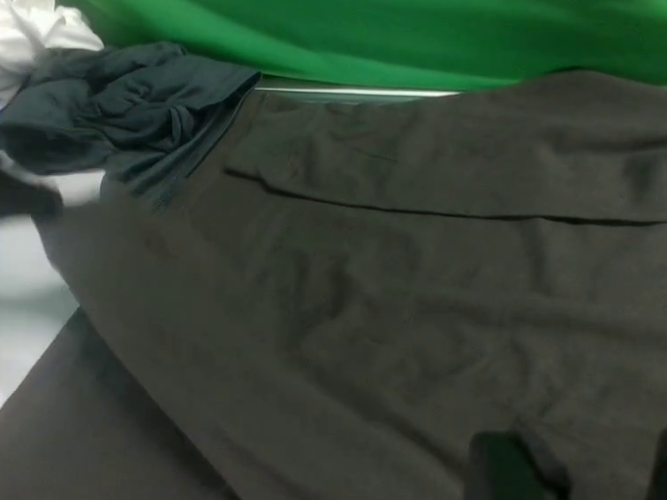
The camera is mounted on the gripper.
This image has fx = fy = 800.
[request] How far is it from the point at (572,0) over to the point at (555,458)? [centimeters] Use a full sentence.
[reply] Measured in 3D, the distance from the point at (572,0) to the point at (555,458) is 36.7 cm.
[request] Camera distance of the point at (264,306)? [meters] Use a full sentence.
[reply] The point at (264,306) appears at a camera distance of 0.588 m.
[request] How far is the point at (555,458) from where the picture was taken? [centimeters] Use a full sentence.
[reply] The point at (555,458) appears at a camera distance of 44.1 cm.
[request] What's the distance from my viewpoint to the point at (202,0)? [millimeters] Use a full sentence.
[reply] The estimated depth of the point at (202,0) from the camera is 791 mm.
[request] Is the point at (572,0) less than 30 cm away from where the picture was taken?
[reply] No.
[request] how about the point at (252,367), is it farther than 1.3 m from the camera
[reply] No.
